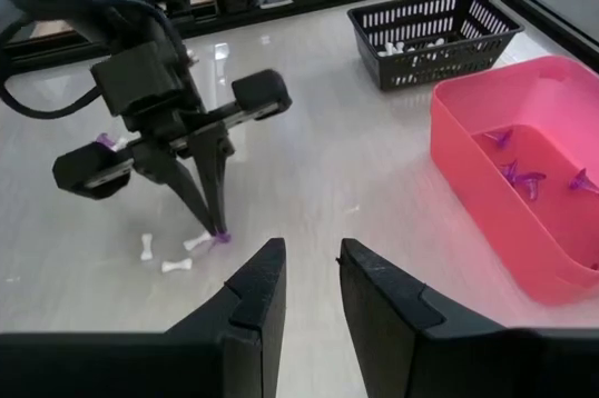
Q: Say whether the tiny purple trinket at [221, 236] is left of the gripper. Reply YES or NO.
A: YES
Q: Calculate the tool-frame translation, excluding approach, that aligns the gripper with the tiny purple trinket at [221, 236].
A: left by 67 mm, then down by 83 mm
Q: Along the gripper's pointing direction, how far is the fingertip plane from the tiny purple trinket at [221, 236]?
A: 184 mm
